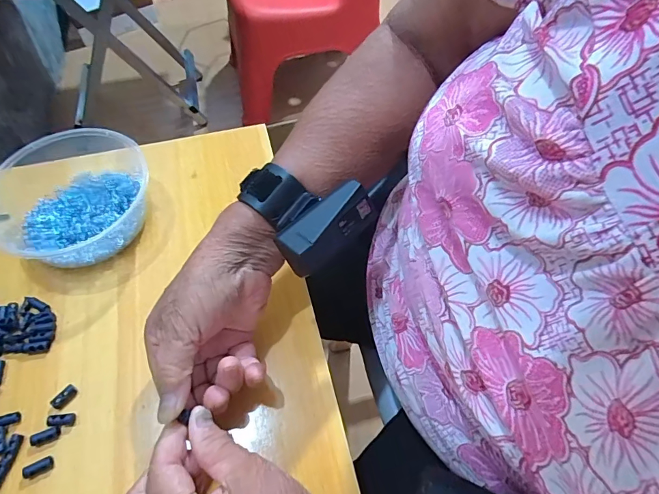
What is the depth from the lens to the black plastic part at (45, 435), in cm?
30.3
